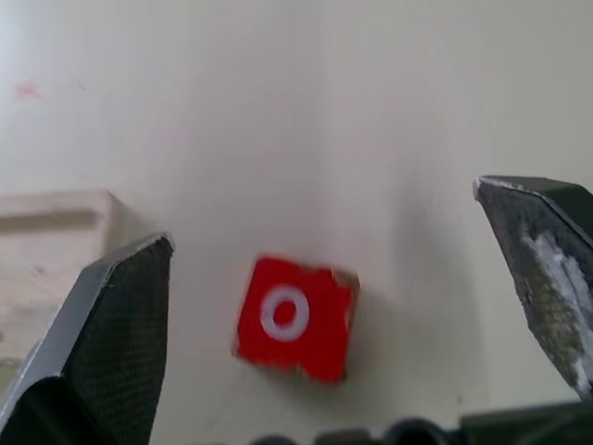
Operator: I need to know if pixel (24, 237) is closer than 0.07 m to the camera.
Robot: no
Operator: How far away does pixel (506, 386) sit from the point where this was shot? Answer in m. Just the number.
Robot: 0.124
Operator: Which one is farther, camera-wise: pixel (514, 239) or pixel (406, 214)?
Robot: pixel (406, 214)
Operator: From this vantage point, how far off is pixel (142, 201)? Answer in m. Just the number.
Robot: 0.149
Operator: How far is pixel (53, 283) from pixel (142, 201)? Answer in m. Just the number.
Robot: 0.038
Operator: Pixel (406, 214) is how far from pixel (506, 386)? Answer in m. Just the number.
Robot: 0.052
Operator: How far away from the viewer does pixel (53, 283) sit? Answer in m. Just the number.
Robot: 0.142
